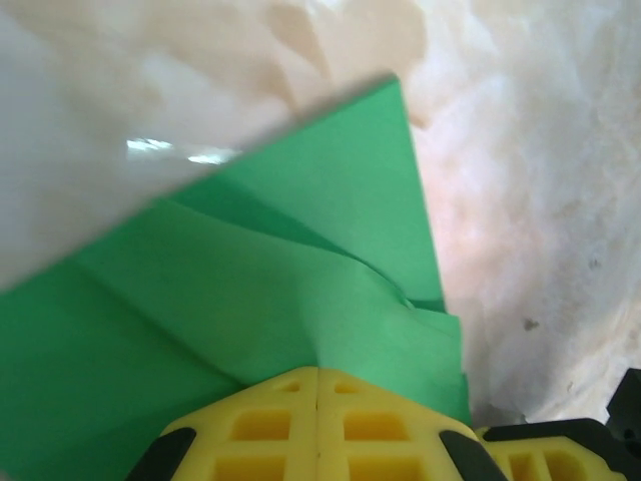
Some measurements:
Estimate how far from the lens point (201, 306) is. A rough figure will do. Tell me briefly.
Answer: 7 centimetres from the camera.
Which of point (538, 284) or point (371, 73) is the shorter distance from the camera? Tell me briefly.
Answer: The nearer one is point (371, 73).
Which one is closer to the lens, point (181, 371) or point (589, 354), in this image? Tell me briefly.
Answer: It looks like point (181, 371) is nearer.
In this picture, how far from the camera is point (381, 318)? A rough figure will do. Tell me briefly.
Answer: Roughly 10 centimetres from the viewpoint.
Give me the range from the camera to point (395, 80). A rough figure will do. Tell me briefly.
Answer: About 8 centimetres.
